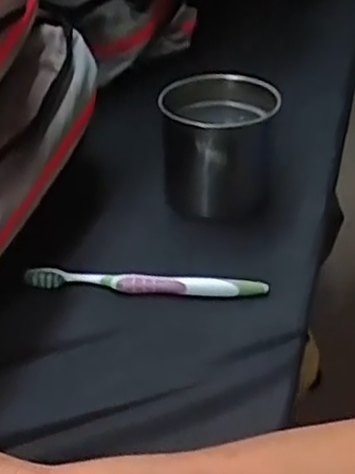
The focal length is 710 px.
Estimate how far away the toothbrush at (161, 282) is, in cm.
54.7
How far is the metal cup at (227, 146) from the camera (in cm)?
63.9
